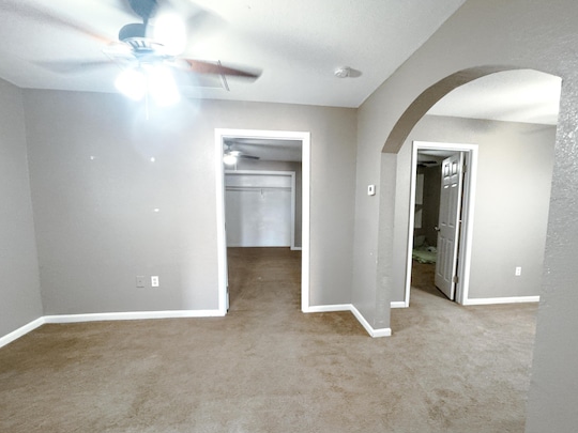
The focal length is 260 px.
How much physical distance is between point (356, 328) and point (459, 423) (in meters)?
1.24

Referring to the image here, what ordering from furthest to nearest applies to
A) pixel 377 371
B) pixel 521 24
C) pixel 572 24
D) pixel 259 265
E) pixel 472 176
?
pixel 259 265 > pixel 472 176 > pixel 377 371 > pixel 521 24 > pixel 572 24

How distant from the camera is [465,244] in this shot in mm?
3212

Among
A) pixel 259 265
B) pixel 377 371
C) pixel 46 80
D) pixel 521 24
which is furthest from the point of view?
pixel 259 265

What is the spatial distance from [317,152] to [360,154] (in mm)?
480

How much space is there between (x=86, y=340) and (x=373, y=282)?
279 cm

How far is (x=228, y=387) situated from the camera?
1.85 meters

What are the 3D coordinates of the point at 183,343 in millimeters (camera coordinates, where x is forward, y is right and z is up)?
(2466, -968, -1194)

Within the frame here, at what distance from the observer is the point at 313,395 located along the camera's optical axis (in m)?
1.74

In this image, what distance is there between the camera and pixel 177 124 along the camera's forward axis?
9.61 ft

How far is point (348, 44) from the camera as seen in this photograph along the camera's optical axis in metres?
1.82

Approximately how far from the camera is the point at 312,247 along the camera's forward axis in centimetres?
307

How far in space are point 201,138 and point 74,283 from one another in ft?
6.75

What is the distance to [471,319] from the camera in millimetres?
2828

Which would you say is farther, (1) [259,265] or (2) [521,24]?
(1) [259,265]

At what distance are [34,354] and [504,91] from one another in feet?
15.5

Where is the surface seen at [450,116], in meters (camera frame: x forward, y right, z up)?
(3.10, 1.94, 1.19)

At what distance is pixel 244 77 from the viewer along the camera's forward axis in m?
2.33

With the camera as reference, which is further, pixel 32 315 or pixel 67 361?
pixel 32 315

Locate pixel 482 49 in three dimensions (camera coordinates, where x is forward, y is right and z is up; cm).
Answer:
(124, 92, 79)

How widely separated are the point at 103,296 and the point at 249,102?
8.65 ft

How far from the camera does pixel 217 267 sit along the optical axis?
3023 millimetres

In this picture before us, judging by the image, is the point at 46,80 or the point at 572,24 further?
the point at 46,80
